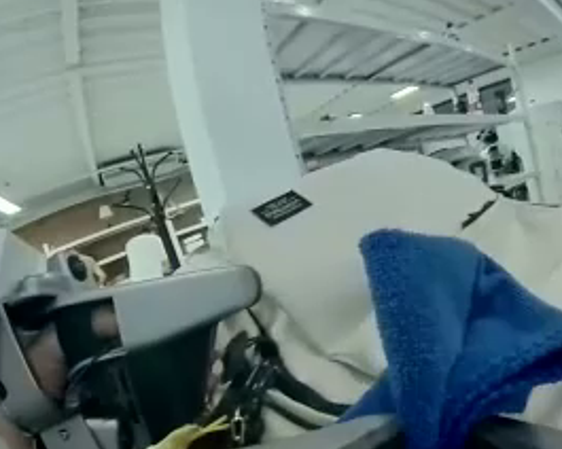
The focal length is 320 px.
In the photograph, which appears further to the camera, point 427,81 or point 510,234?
point 427,81

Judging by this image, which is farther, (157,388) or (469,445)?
(157,388)

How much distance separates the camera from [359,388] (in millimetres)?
175

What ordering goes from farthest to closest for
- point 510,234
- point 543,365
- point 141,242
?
point 141,242, point 510,234, point 543,365

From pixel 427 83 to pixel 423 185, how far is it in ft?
7.662

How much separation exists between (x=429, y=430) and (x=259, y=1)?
1.085 metres

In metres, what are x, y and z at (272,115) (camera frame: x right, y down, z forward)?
(-0.033, -0.289, 0.891)

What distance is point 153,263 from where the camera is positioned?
4.230 metres

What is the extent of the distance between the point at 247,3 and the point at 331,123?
44.6 centimetres

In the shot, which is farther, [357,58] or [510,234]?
[357,58]

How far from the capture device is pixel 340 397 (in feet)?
0.580

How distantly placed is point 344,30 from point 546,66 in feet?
15.934

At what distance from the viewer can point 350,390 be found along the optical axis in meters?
0.177

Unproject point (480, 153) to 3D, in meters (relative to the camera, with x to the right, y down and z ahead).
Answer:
(1.170, -0.479, 1.687)

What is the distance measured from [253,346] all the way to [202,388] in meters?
0.050

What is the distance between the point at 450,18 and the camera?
2990 millimetres

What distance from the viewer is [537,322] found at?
6.9 centimetres

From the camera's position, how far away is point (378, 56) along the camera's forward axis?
5.128 ft

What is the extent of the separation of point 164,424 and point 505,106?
2.379m

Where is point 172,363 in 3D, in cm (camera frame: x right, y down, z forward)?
(-6.6, 7.6, 18.7)

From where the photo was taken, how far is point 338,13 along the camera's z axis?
3.670 ft

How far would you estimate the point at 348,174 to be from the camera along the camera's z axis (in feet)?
1.055

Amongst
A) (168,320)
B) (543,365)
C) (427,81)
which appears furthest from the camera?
(427,81)
